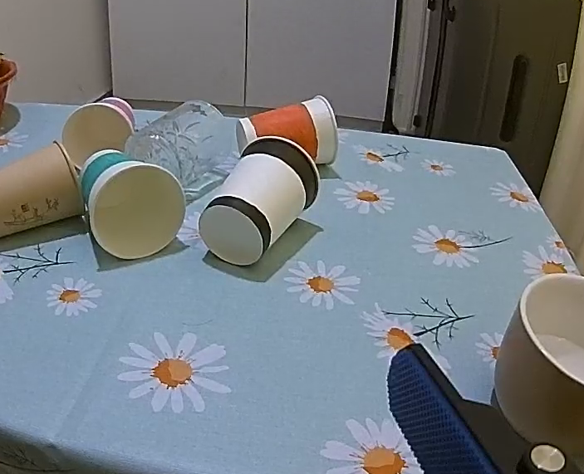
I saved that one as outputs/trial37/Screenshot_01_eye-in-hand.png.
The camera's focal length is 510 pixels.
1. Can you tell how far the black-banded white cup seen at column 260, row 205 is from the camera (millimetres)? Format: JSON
{"estimate_mm": 367}
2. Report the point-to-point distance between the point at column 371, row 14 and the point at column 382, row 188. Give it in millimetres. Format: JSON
{"estimate_mm": 1285}
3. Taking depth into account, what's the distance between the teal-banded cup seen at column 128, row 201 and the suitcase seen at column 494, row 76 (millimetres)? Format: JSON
{"estimate_mm": 1093}
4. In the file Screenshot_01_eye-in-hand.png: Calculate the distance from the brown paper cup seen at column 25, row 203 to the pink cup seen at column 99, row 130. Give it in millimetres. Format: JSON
{"estimate_mm": 134}
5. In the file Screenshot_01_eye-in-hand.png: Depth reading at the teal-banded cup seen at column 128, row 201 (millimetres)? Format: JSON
{"estimate_mm": 358}
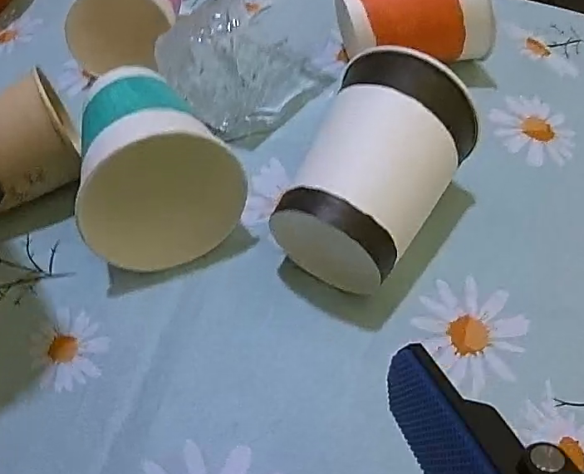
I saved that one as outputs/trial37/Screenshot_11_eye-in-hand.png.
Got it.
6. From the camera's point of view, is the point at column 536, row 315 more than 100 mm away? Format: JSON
{"estimate": true}
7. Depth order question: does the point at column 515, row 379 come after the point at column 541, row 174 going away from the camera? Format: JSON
{"estimate": false}
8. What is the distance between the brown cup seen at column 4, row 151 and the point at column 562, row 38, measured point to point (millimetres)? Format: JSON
{"estimate_mm": 407}
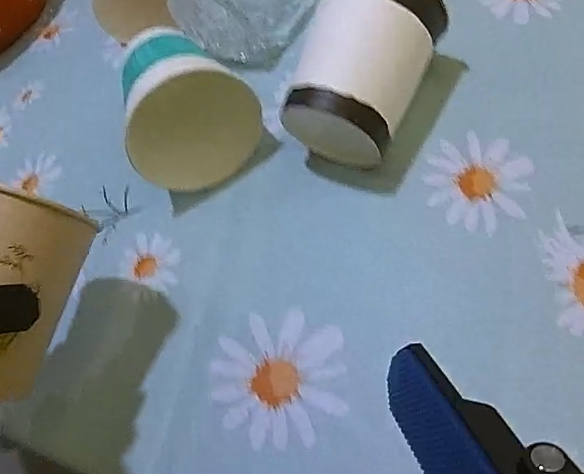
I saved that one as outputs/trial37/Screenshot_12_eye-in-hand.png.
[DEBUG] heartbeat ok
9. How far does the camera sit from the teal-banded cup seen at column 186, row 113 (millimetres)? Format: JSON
{"estimate_mm": 249}
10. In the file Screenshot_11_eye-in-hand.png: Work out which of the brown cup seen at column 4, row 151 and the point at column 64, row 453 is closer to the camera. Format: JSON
{"estimate": "point at column 64, row 453"}
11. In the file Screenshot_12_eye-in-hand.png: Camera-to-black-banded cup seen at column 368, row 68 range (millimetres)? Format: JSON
{"estimate_mm": 222}
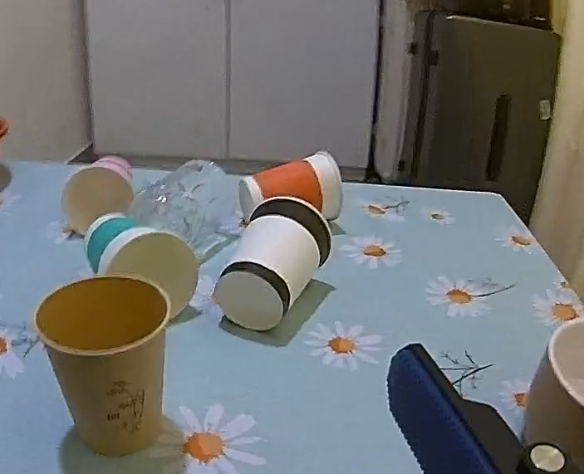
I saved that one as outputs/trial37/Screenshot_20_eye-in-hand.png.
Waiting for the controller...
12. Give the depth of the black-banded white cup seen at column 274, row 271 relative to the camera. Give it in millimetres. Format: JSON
{"estimate_mm": 357}
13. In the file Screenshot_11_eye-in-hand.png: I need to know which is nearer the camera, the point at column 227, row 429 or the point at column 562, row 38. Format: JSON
{"estimate": "point at column 227, row 429"}
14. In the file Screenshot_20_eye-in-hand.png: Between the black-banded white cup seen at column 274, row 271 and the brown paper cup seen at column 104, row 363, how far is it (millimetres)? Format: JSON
{"estimate_mm": 161}
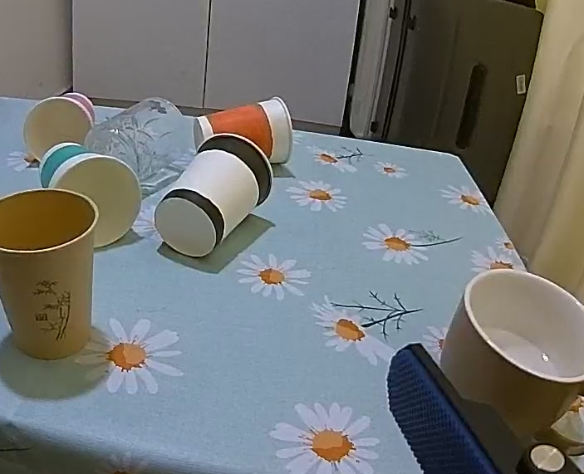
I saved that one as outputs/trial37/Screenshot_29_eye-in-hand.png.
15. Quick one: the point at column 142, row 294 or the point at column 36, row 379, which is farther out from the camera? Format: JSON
{"estimate": "point at column 142, row 294"}
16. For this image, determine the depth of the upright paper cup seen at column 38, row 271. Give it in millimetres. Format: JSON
{"estimate_mm": 236}
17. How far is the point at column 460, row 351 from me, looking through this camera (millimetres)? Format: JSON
{"estimate_mm": 276}
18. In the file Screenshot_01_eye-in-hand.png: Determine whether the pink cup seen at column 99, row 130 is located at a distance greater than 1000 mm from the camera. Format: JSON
{"estimate": false}
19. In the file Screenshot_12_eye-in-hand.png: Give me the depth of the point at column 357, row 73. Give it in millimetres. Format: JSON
{"estimate_mm": 221}
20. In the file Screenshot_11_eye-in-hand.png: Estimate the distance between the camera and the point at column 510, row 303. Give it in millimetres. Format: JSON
{"estimate_mm": 223}
